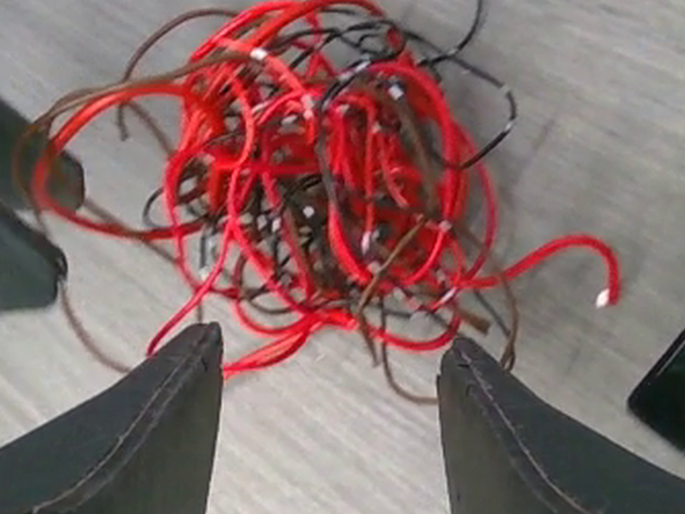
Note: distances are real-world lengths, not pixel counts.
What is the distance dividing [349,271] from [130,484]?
0.139 metres

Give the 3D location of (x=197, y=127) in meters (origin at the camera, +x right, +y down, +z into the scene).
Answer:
(-0.039, -0.035, 0.216)

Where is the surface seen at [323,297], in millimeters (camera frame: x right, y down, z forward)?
(-6, 12, 236)

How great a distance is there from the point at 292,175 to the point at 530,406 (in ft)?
0.413

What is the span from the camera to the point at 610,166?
221 millimetres

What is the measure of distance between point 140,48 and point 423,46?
4.40 inches

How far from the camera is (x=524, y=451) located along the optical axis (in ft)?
0.298

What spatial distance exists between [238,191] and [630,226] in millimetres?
107

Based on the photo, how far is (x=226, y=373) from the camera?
0.273m

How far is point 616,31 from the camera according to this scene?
8.67 inches

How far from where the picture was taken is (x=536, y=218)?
231 mm

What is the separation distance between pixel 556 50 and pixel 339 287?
9.2cm

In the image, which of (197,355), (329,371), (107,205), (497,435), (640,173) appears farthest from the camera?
(107,205)

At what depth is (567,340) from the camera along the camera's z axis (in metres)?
0.227

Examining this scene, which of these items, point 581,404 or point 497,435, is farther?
point 581,404

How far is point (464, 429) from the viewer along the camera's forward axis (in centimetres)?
11.8

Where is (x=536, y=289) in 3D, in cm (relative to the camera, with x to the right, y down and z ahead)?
(5.6, 0.9, 23.1)

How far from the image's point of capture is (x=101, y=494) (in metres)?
0.077

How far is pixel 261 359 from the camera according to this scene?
26.9cm

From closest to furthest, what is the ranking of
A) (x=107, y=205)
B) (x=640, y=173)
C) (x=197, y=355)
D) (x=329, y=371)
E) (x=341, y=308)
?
(x=197, y=355) → (x=640, y=173) → (x=341, y=308) → (x=329, y=371) → (x=107, y=205)

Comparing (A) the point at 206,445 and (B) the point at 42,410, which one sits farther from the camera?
(B) the point at 42,410

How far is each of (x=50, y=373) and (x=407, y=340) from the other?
0.513 ft

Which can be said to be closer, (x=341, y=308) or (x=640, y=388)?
(x=640, y=388)
